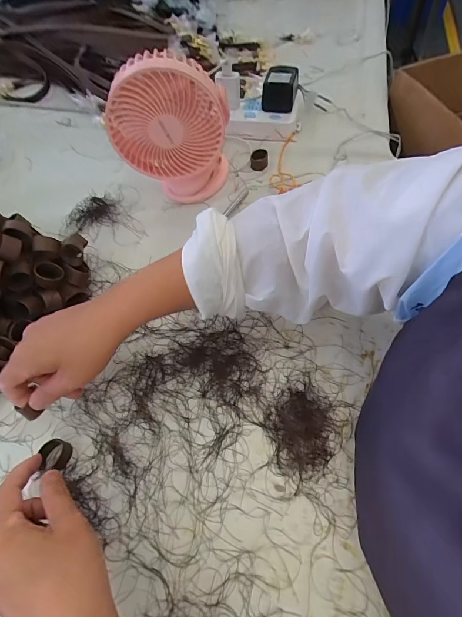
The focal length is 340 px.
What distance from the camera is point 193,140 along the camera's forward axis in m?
0.416

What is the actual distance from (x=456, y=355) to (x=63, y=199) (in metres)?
0.579

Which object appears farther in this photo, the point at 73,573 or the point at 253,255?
the point at 253,255

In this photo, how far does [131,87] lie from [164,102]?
0.119 feet

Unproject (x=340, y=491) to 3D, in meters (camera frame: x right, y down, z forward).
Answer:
(0.099, 0.165, 0.310)

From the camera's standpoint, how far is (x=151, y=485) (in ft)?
1.070

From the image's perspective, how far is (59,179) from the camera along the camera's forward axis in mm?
568

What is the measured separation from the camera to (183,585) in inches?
11.26

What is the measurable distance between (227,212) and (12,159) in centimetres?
37.6

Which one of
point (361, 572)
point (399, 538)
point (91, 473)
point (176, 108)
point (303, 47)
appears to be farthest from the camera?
point (303, 47)

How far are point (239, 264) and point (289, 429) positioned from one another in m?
0.167

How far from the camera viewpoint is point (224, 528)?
0.996ft

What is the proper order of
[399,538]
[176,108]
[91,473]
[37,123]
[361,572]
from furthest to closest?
[37,123]
[176,108]
[91,473]
[361,572]
[399,538]

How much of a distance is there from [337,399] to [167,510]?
0.195 m

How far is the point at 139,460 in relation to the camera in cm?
33.6

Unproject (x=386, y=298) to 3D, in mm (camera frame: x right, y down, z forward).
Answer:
(127, -8, 278)

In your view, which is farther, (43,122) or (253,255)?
(43,122)

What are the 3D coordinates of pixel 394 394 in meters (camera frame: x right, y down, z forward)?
(0.119, 0.062, 0.247)

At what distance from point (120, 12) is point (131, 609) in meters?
0.919

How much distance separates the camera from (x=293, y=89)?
540 millimetres

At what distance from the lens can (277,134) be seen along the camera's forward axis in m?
0.547

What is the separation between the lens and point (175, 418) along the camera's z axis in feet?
1.169

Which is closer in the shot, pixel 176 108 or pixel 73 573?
pixel 73 573
